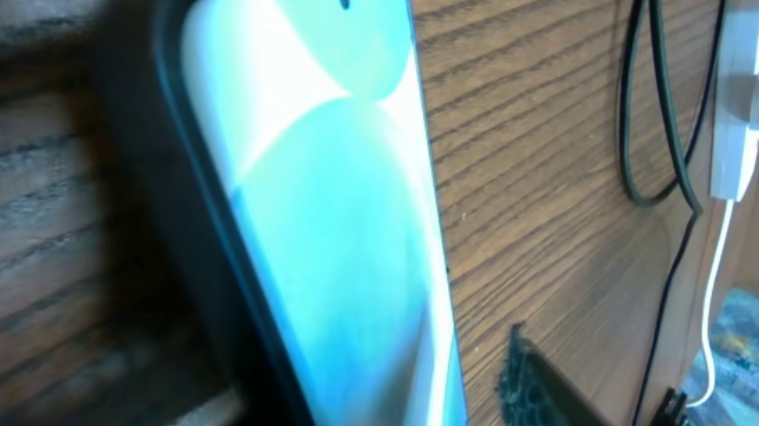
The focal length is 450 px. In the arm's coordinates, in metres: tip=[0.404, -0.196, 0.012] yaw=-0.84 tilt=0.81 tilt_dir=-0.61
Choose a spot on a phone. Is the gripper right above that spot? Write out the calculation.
Phone: pixel (258, 75)
Spot straight below the gripper: (400, 366)
Offset right in the image ≈ -0.026 m
Offset up in the image ≈ 0.059 m
Image right, in the arm's axes = (cos(yaw), sin(yaw)) = (cos(-0.84), sin(-0.84)) = (0.667, -0.745)
Image up, in the arm's axes = (-sin(yaw), cos(yaw)) = (0.745, 0.667)
Move = offset right × image right + offset up × image up = -0.026 × (0.667, -0.745) + 0.059 × (0.745, 0.667) = (0.027, 0.059) m
Target = tip + move = (0.404, -0.196) + (0.027, 0.059) = (0.431, -0.137) m
Distance to move = √(0.027² + 0.059²) = 0.065 m
Lined up (within 0.02 m)? 0.065 ≥ 0.02, so no
